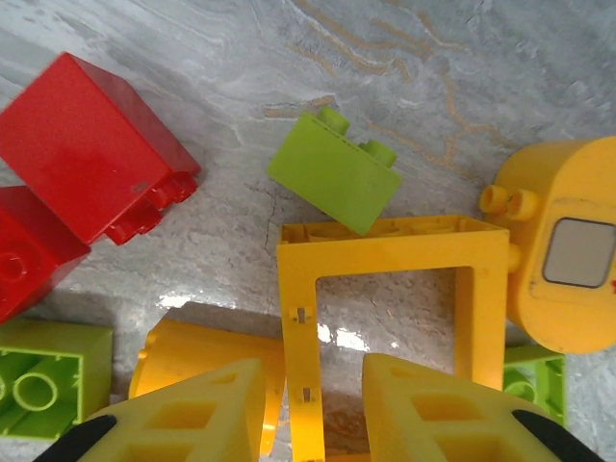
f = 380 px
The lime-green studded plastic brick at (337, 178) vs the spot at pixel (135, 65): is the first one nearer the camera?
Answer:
yes
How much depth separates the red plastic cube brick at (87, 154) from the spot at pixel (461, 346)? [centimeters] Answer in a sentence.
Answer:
The spot at pixel (461, 346) sits deeper in the scene than the red plastic cube brick at (87, 154), by 2.7 centimeters.
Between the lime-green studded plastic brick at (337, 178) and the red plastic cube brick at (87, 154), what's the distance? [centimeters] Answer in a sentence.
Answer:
A string stretched from the lime-green studded plastic brick at (337, 178) to the red plastic cube brick at (87, 154) would measure 6.5 centimeters.
